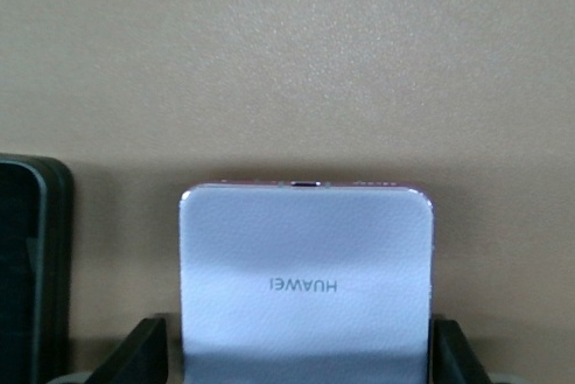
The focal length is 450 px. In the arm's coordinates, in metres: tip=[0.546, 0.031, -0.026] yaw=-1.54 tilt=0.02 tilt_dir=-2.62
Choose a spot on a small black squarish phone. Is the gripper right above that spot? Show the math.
Small black squarish phone: pixel (11, 200)
Going straight down, the gripper lands at: (300, 330)
Error right in the image ≈ -0.081 m
Error up in the image ≈ 0.056 m
Image right, in the arm's axes = (cos(yaw), sin(yaw)) = (cos(-1.54), sin(-1.54)) = (0.031, -1.000)
Image up, in the arm's axes = (-sin(yaw), cos(yaw)) = (1.000, 0.031)
Move = error right × image right + error up × image up = -0.081 × (0.031, -1.000) + 0.056 × (1.000, 0.031) = (0.053, 0.083) m
Goal = tip + move = (0.546, 0.031) + (0.053, 0.083) = (0.599, 0.114) m
Distance to move = √(0.053² + 0.083²) = 0.098 m
Lined up (within 0.02 m)? 0.098 ≥ 0.02, so no
